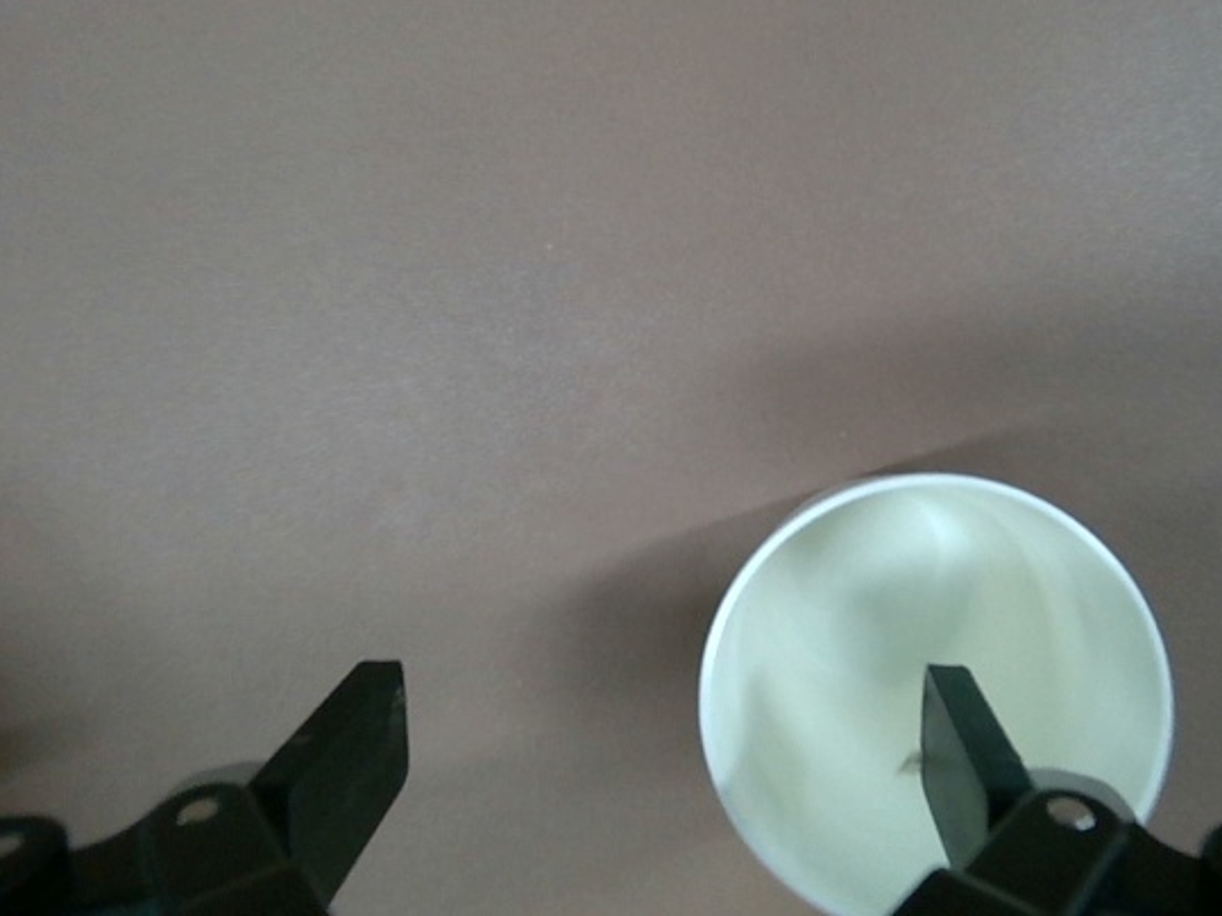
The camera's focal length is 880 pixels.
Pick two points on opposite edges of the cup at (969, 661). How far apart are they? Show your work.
Physical size ≈ 8.1 cm
Edge pixels: (705, 761), (1142, 596)
Size in pixels = √((1142 - 705)² + (761 - 596)²) = 467 px
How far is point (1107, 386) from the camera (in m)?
0.224
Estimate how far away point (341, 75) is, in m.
0.233
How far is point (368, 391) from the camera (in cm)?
23.3
